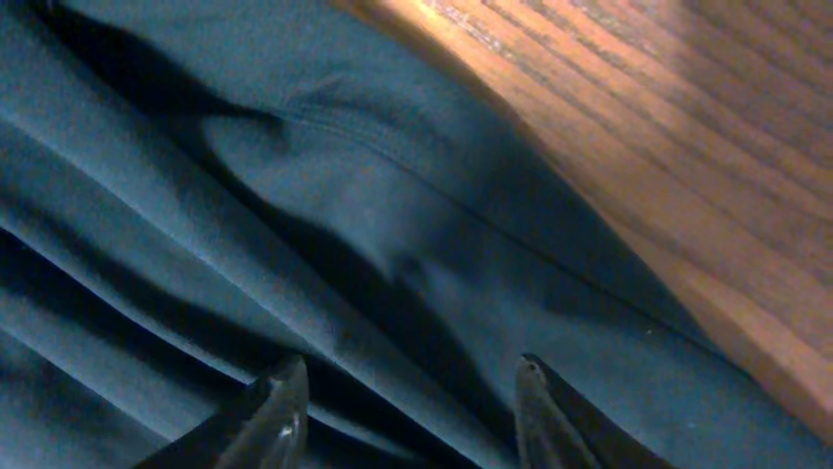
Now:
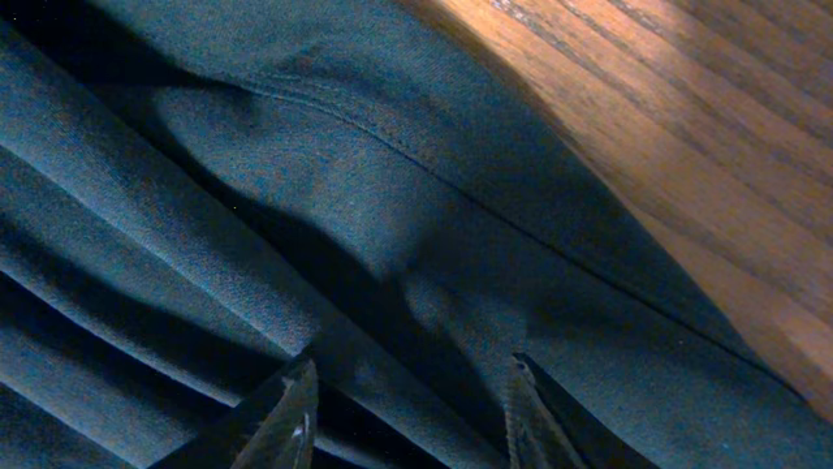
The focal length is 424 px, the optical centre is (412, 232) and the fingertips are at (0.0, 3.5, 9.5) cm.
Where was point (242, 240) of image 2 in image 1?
[273, 245]
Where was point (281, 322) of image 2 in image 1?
[306, 316]
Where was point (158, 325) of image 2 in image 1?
[196, 319]
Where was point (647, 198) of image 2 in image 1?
[620, 210]
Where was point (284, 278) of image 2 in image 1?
[308, 278]
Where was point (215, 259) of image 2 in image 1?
[251, 263]
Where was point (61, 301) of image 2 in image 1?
[113, 299]
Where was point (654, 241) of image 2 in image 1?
[627, 248]
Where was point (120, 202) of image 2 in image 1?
[173, 213]
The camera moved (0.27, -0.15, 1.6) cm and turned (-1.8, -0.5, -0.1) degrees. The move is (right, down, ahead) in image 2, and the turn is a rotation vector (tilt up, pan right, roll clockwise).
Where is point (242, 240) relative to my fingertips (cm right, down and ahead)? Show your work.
Match in image 1: (273, 245)
Lens distortion: small
Without the rotation = (273, 245) rotated by (1.8, 0.5, 0.1) degrees = (277, 231)
Parallax in x = 277 - 242 = 35 px
Pixels from centre = 277 - 412 = -135 px
Depth = (focal length · move right - pixels from centre · move ahead) / parallax = (424 · 0.27 - (-135) · 1.6) / 35 = (114.48 - (-216)) / 35 = 330.48 / 35 = 9.4 cm
Right of the camera = (x - centre x) · depth / focal length = (242 - 412) · 9.4 / 424 = -3.8 cm
Down from the camera = (y - centre y) · depth / focal length = (240 - 232) · 9.4 / 424 = 0.2 cm
From the fingertips = (right, down, depth) - fingertips = (-3.8, 0.2, 9.4) - (0.0, 3.5, 9.5) = (-3.8, -3.3, -0.1) cm
If I closed now, would that point be between the fingertips? no
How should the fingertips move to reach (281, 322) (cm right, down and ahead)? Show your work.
Match in image 1: (306, 316)
Lens distortion: small
Without the rotation = (306, 316) rotated by (1.8, 0.5, 0.1) degrees = (310, 302)
Parallax in x = 310 - 281 = 29 px
Pixels from centre = 310 - 412 = -102 px
Depth = (focal length · move right - pixels from centre · move ahead) / parallax = (424 · 0.27 - (-102) · 1.6) / 29 = (114.48 - (-163.2)) / 29 = 277.68 / 29 = 9.6 cm
Right of the camera = (x - centre x) · depth / focal length = (281 - 412) · 9.6 / 424 = -3.0 cm
Down from the camera = (y - centre y) · depth / focal length = (322 - 232) · 9.6 / 424 = 2.0 cm
From the fingertips = (right, down, depth) - fingertips = (-3.0, 2.0, 9.6) - (0.0, 3.5, 9.5) = (-3.0, -1.5, 0.1) cm
If I closed now, would that point be between the fingertips? maybe
